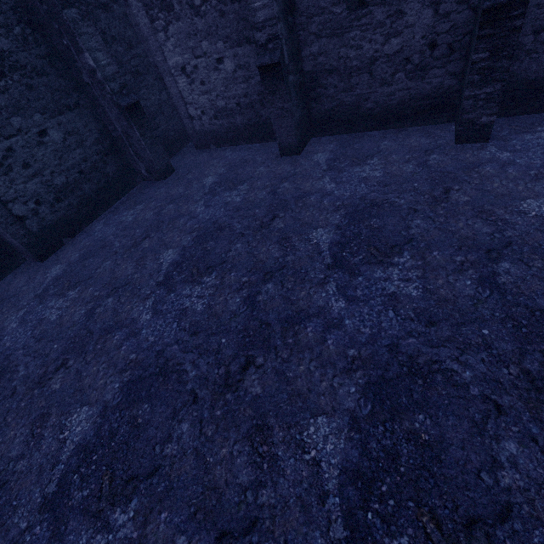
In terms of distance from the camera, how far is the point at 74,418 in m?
3.80

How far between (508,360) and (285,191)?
5152 millimetres

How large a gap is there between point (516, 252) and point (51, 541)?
6.56m

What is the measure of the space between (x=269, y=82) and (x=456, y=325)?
6.62 metres

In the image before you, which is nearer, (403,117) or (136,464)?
(136,464)

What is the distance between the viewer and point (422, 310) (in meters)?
3.54

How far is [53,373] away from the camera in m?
4.48

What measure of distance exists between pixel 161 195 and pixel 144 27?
482 centimetres

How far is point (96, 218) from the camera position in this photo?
843cm

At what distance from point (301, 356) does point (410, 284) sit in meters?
1.86

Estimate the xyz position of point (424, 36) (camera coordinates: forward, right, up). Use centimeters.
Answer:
(581, 326, 504)

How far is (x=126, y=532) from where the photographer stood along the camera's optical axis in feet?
9.00

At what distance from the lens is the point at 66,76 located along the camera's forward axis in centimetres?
731

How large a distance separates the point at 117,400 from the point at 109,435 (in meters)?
0.44

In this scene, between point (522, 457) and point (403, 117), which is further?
point (403, 117)

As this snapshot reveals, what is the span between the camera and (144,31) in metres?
8.02

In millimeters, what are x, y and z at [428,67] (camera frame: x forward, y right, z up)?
(6148, 3545, 4621)

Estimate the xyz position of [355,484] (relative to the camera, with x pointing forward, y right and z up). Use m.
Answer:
(2.54, 0.78, -1.98)

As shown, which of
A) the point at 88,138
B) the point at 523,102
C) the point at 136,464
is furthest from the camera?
the point at 88,138

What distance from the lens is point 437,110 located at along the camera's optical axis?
262 inches

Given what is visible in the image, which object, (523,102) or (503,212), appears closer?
(503,212)

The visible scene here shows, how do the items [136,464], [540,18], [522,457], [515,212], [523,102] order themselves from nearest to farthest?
[522,457], [136,464], [515,212], [540,18], [523,102]

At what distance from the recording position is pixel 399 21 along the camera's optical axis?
5.80 meters
